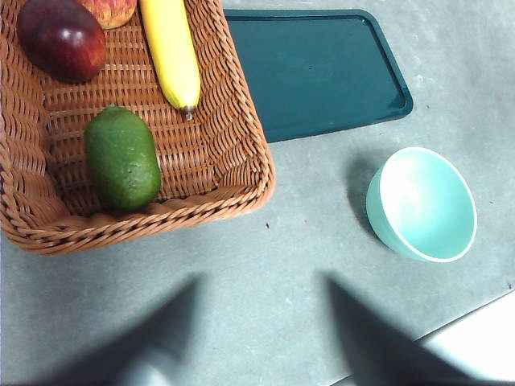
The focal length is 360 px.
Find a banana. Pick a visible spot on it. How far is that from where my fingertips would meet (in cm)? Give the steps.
Where the fingertips would meet: pixel (266, 281), depth ≈ 12.3 cm
Banana: pixel (170, 52), depth ≈ 32.8 cm
Forward = object depth - fingertip depth = 32.8 - 12.3 = 20.5 cm
Right of the fingertips ≈ -8.4 cm
Down from the fingertips ≈ -15.6 cm
Total distance = sqrt(forward^2 + right^2 + down^2) = sqrt(20.5^2 + (-8.4)^2 + (-15.6)^2) = 27.1 cm
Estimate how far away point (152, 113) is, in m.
0.344
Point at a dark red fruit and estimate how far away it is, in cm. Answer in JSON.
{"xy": [63, 41], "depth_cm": 27.8}
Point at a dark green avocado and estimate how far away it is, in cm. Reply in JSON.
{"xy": [123, 158], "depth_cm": 27.1}
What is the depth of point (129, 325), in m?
0.288
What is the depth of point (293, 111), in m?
0.413
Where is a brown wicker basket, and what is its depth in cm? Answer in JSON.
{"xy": [242, 172], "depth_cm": 31.8}
